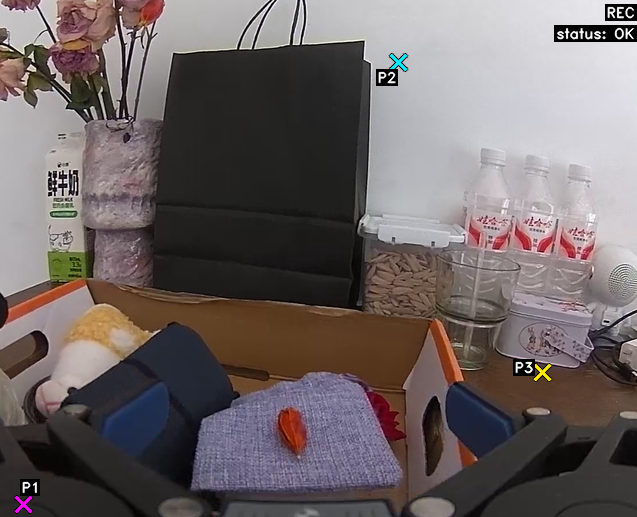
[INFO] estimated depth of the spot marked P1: 4cm
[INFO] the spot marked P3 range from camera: 40cm
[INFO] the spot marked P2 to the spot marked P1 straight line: 58cm
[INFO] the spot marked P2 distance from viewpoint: 52cm
